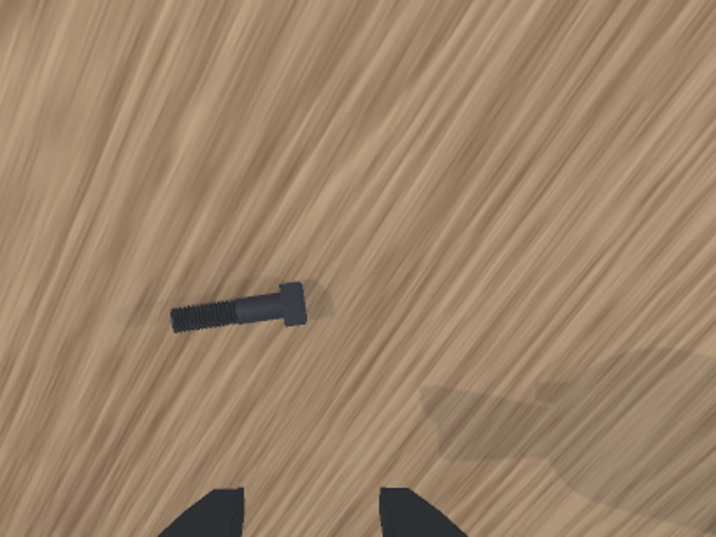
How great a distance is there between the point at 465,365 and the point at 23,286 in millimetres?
140

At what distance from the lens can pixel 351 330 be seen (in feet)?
0.73

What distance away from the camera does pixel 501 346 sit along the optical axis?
236mm

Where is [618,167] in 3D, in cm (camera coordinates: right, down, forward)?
(7.3, -2.9, 21.0)

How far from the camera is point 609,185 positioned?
0.21m

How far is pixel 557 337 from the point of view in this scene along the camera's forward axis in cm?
23.7

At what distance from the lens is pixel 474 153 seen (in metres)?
0.20

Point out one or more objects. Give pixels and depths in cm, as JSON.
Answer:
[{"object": "bolt", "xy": [244, 311], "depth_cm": 20.3}]

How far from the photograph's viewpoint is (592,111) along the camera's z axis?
20.0 centimetres

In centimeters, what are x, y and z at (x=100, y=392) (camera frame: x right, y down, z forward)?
(-8.2, 4.0, 22.1)

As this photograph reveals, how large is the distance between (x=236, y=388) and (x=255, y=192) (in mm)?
69

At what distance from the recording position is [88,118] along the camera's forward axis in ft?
0.59

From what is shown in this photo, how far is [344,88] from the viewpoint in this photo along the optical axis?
186 millimetres
